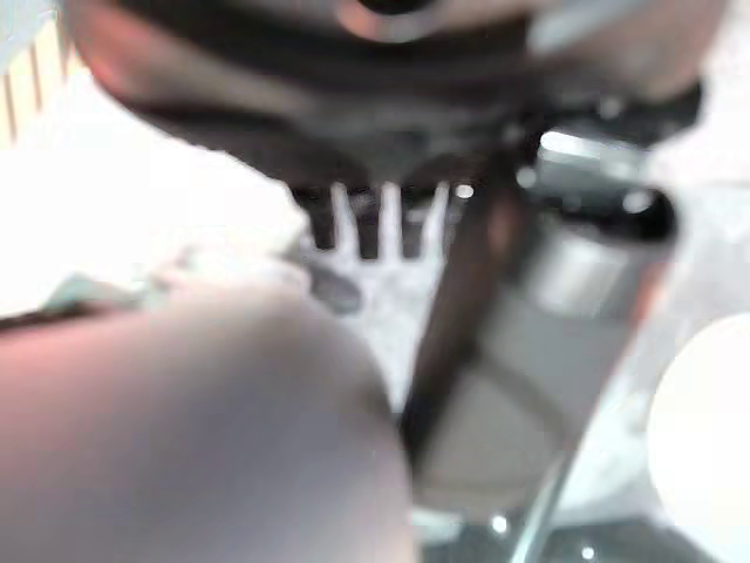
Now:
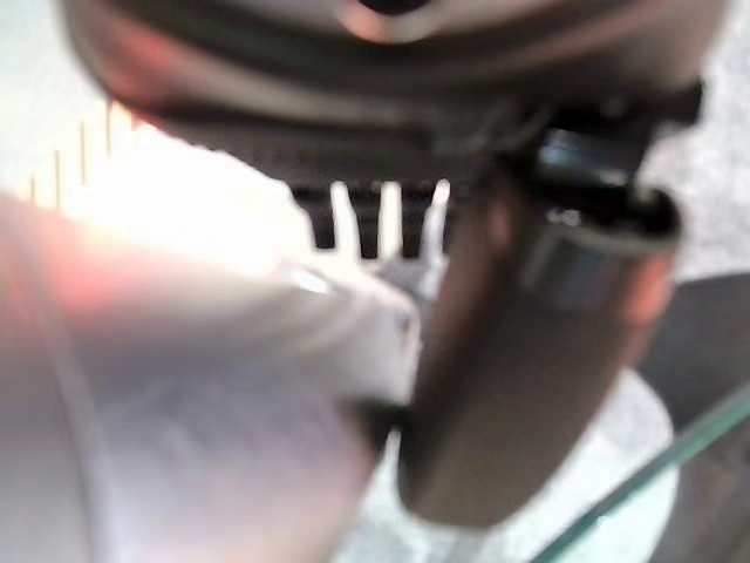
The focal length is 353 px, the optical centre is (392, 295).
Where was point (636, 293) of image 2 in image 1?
on the gripper
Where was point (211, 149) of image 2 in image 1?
on the gripper
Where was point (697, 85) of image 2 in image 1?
on the gripper
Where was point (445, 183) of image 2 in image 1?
on the gripper
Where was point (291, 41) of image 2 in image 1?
on the gripper
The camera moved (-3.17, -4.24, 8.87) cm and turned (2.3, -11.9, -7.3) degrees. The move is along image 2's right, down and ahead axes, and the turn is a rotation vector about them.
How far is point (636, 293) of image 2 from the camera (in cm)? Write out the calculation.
Same point in image 1: it moves with the camera, so can't triangulate
Estimated depth ≈ 5.0 cm
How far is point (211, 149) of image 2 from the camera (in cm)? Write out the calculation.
Same point in image 1: it moves with the camera, so can't triangulate
Estimated depth ≈ 6.1 cm
